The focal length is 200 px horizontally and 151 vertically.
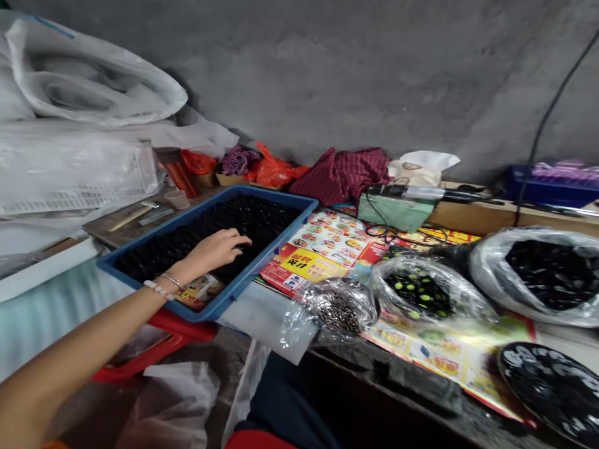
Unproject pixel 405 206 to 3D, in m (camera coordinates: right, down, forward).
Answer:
(0.242, -0.057, 0.482)

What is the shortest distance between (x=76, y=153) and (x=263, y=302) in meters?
0.80

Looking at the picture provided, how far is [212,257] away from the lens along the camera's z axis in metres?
0.32

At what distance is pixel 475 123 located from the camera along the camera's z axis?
0.47 m

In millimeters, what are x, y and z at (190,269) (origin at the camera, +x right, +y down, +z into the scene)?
(-171, 93, 298)

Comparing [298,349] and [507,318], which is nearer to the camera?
[298,349]

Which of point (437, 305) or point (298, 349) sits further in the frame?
point (437, 305)

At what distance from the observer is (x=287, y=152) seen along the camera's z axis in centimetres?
72.4

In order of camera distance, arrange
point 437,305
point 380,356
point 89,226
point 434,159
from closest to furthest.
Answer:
1. point 380,356
2. point 437,305
3. point 434,159
4. point 89,226

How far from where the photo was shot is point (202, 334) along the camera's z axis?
78.4 centimetres

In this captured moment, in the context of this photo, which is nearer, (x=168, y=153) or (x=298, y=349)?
(x=298, y=349)

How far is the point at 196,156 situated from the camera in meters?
0.65

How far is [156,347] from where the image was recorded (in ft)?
2.31

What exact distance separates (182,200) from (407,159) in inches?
27.23

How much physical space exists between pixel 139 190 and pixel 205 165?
34.7 cm

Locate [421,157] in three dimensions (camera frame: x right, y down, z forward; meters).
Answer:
(0.306, -0.227, 0.529)

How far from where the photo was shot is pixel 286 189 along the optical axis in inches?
24.86

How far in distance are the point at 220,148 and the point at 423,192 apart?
2.694 feet

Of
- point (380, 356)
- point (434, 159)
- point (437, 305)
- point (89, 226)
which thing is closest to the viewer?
point (380, 356)

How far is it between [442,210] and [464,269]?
20.0cm

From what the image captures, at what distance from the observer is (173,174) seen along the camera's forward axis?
0.62m

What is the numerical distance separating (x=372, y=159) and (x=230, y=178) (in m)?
0.48

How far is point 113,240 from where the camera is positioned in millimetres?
519
